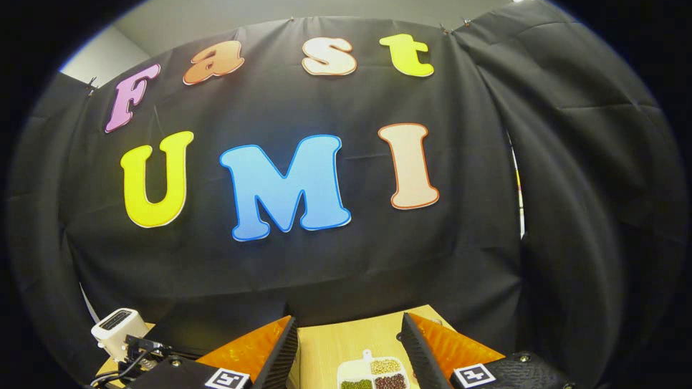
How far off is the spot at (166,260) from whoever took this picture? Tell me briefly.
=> The depth is 52.1 centimetres.
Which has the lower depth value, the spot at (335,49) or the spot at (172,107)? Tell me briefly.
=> The spot at (172,107) is closest.
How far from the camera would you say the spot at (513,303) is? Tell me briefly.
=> It's 58.3 centimetres away.
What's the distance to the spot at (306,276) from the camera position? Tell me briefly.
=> I'd estimate 61.7 centimetres.
